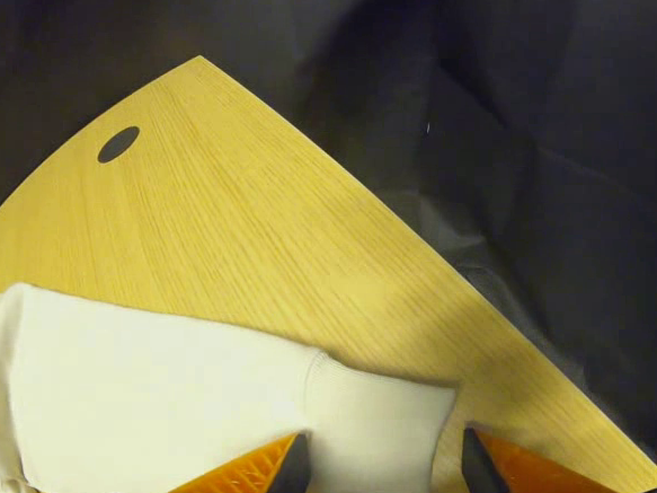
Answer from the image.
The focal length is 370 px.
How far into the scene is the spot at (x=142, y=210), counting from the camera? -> 25.9 cm
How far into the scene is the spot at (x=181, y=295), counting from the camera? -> 20.5 cm
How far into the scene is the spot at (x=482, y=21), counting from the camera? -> 35.4 cm
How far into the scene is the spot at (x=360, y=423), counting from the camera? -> 13.2 cm
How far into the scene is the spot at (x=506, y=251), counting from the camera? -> 56.7 cm
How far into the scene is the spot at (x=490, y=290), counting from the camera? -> 63.9 cm
